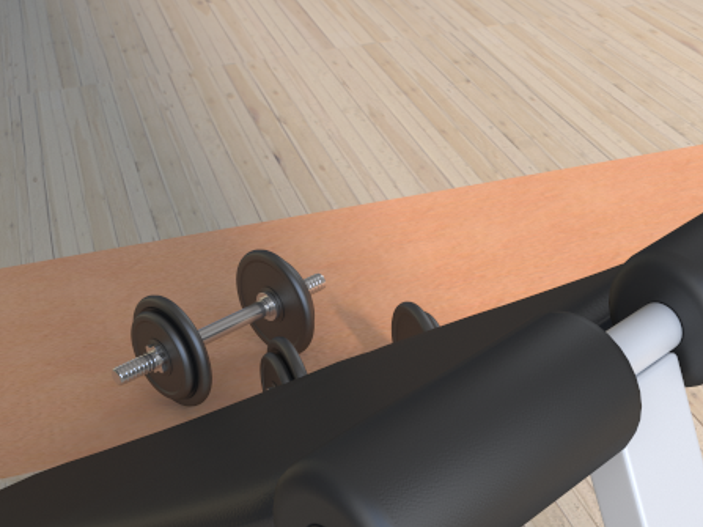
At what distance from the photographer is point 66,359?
229 centimetres

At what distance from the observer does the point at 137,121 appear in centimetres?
331

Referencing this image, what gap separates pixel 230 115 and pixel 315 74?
320 millimetres

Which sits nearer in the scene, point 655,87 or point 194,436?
point 194,436

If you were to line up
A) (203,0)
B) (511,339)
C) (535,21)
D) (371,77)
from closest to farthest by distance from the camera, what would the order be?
(511,339) < (371,77) < (535,21) < (203,0)

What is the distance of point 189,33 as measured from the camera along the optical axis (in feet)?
12.9

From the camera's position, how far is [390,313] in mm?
2320

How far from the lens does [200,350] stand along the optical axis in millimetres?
2010

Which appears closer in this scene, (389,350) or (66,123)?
(389,350)

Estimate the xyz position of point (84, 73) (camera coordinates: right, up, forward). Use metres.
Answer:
(-0.68, 0.49, 3.69)

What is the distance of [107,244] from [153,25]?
1495 millimetres

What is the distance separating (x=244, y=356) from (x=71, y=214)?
0.75 m

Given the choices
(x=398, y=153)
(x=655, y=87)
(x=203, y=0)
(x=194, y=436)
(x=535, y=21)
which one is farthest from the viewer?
(x=203, y=0)

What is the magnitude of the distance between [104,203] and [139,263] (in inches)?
12.8

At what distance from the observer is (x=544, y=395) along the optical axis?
640 millimetres

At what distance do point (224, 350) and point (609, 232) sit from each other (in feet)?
2.46

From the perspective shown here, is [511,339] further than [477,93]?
No

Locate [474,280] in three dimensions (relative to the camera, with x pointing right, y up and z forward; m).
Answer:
(0.21, -0.03, 2.40)

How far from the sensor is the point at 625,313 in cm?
77

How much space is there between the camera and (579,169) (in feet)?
9.22

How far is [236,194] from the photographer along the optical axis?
2857mm

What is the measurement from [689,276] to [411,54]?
2.93m

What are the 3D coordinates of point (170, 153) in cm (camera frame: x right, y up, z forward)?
(-39, 24, 310)
